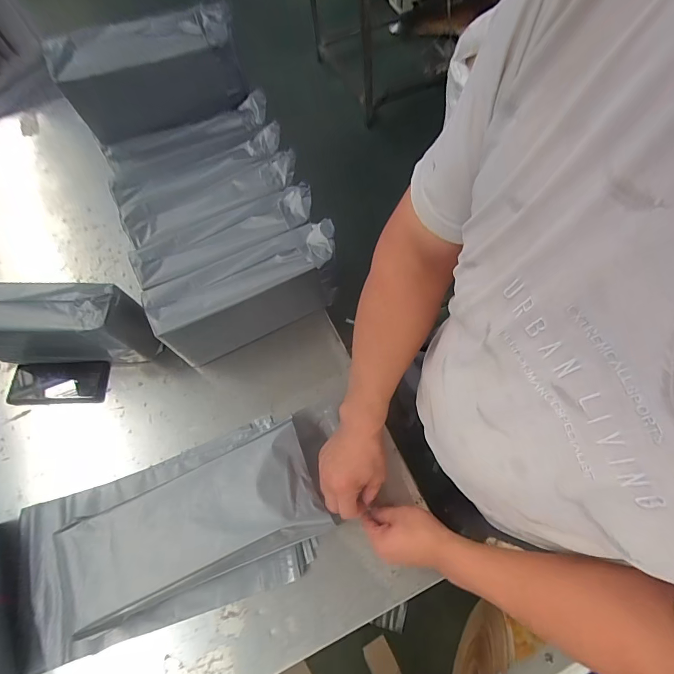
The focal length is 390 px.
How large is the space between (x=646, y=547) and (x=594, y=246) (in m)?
0.190

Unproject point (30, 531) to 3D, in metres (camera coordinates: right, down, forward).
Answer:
(-0.487, 0.313, 0.623)

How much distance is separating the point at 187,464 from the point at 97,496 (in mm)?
143

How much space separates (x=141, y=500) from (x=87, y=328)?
284mm

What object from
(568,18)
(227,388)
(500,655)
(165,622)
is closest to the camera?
(568,18)

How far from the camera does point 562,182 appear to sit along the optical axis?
0.207 metres

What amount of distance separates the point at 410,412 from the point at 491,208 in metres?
0.490

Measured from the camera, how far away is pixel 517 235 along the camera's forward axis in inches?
9.26

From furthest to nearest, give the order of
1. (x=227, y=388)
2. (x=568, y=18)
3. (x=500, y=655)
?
(x=500, y=655)
(x=227, y=388)
(x=568, y=18)

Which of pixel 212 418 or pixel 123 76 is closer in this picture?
pixel 212 418

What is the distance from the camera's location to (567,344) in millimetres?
222

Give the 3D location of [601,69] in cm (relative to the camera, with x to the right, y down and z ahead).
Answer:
(12.9, -12.9, 19.1)

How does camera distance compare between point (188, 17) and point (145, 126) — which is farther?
point (145, 126)

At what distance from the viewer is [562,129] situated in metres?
0.207

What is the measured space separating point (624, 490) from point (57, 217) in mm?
1160

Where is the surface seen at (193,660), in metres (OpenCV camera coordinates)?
(-0.203, 0.462, 0.526)

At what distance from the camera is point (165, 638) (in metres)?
0.544

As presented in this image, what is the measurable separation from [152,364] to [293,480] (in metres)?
0.402

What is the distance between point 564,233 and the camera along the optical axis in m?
0.207

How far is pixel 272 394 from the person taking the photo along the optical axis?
0.691 meters

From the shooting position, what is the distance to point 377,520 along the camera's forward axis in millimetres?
522

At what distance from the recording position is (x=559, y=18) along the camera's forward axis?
0.680 feet
